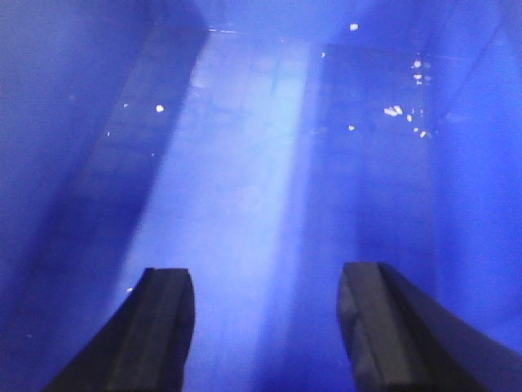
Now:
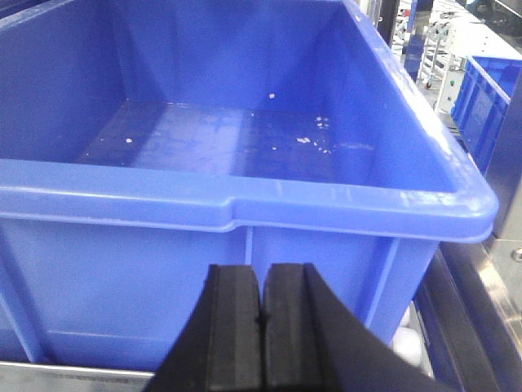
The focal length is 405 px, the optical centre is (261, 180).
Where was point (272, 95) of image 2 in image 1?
[354, 26]
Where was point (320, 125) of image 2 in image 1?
[418, 77]
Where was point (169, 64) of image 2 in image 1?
out of view
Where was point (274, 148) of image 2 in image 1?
[351, 127]
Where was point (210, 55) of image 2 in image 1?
out of view
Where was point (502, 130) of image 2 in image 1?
out of view
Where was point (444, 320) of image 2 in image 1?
out of view
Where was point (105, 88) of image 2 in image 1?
[123, 25]
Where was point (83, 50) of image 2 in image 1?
out of view
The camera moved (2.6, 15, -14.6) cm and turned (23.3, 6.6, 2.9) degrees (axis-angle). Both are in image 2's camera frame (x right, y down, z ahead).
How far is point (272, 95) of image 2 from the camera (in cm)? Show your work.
In image 1: (354, 26)
Lens distortion: small
With the camera's turn undone = (354, 26) rotated by (-23.3, -6.6, -2.9) degrees = (298, 196)
Parallax in y = 196 − 95 = 101 px
Pixels from centre = 196 − 180 = 16 px
Depth = (focal length × move down − pixels from centre × move ahead) ÷ parallax = (405 × 15 − 16 × (-14.6)) ÷ 101 = (6075 − (-233.6)) ÷ 101 = 6308.6 ÷ 101 = 62.5 cm
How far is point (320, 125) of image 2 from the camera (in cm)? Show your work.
In image 1: (418, 77)
Lens distortion: small
With the camera's turn undone = (418, 77) rotated by (-23.3, -6.6, -2.9) degrees = (362, 239)
Parallax in y = 239 − 125 = 114 px
Pixels from centre = 239 − 180 = 59 px
Depth = (focal length × move down − pixels from centre × move ahead) ÷ parallax = (405 × 15 − 59 × (-14.6)) ÷ 114 = (6075 − (-861.4)) ÷ 114 = 6936.4 ÷ 114 = 60.8 cm
